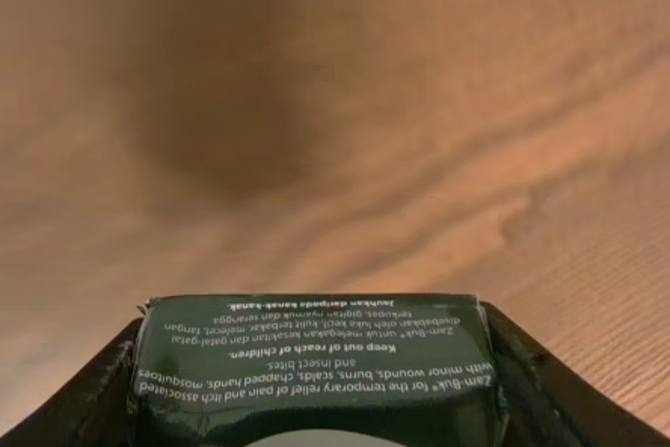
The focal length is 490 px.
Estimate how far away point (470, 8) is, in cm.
21.2
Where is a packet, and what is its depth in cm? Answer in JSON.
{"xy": [353, 373], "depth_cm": 6.7}
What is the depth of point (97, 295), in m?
0.170
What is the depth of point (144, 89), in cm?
17.6
